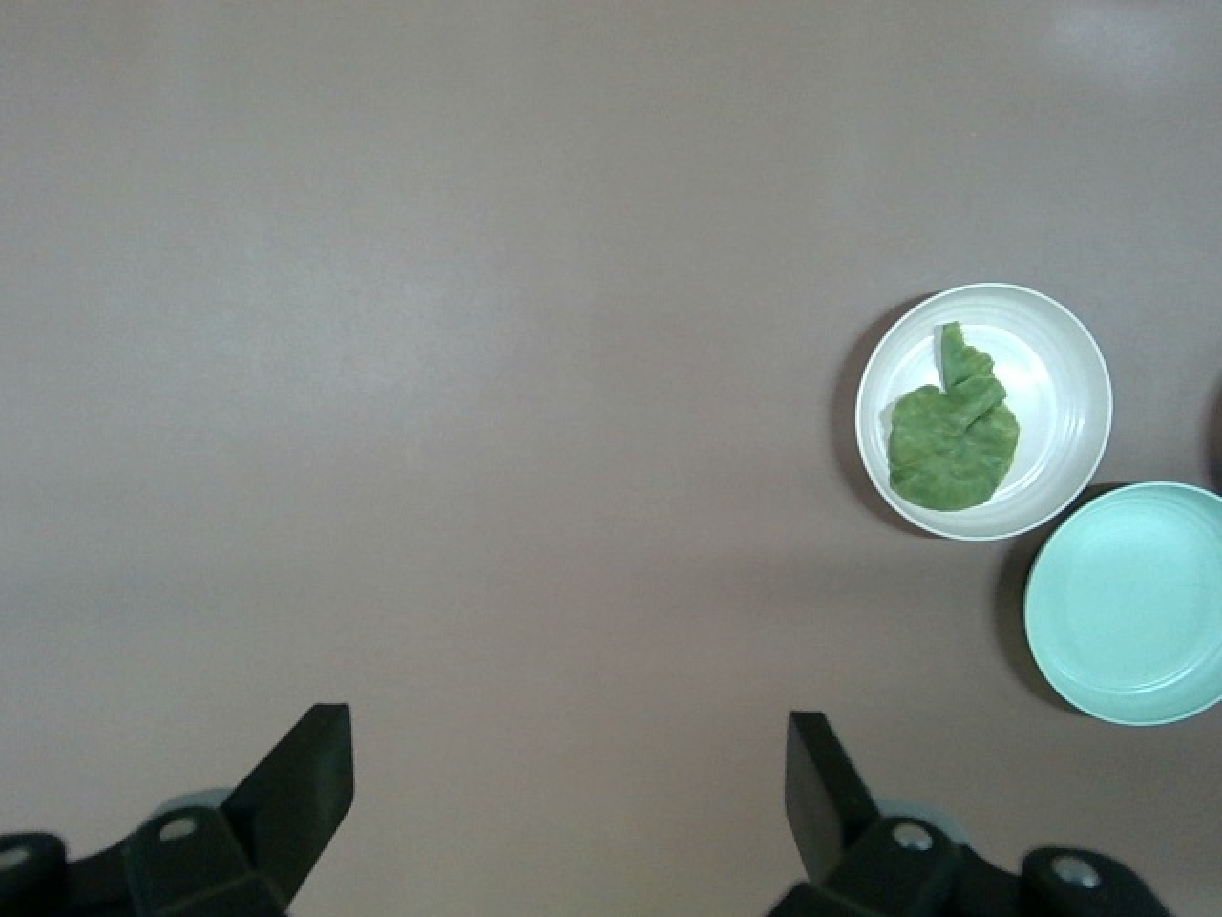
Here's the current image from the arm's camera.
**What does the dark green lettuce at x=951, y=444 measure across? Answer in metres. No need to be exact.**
0.10 m

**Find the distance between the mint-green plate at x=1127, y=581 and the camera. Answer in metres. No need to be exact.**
0.60 m

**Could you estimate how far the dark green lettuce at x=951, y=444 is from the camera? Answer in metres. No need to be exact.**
0.57 m

